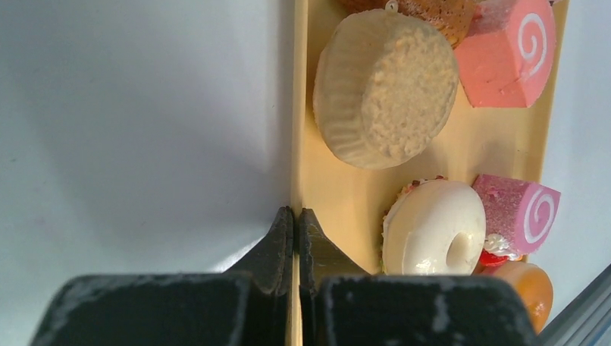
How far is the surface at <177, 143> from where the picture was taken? Somewhere near 12.0 cm.
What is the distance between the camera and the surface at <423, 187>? The depth is 16.8 cm.
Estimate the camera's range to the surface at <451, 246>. The camera is 17.5 cm from the surface at <451, 246>.
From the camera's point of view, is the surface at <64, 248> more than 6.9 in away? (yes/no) No
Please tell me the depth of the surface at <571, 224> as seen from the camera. About 34.1 cm.
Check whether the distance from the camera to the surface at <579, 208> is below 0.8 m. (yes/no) Yes
